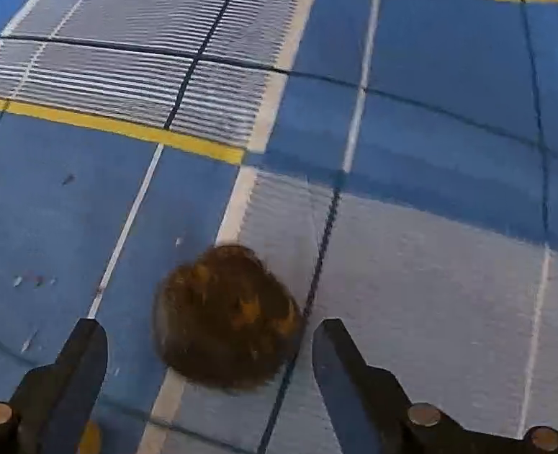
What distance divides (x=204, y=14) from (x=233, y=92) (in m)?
0.058

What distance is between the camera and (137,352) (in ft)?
0.493

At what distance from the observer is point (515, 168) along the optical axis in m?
0.177

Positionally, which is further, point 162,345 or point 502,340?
point 502,340

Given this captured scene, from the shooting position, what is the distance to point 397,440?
72mm

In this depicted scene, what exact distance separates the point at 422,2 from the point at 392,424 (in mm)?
220

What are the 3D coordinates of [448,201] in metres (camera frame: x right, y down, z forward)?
(0.070, -0.010, 0.172)

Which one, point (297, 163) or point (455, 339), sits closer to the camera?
point (455, 339)

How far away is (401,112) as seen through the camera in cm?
18.7

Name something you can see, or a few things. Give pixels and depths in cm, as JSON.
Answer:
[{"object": "dark brown wrinkled fruit", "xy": [227, 318], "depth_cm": 13.0}]

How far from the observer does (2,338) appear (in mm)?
149

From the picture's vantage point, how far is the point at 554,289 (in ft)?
0.517

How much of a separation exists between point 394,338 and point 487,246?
0.176ft

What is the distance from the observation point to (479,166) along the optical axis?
177 millimetres

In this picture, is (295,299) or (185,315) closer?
(185,315)

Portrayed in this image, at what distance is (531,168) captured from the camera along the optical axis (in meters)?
0.177

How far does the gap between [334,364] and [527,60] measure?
0.200m

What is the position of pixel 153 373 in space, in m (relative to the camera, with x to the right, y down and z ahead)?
(-0.044, 0.053, 0.147)
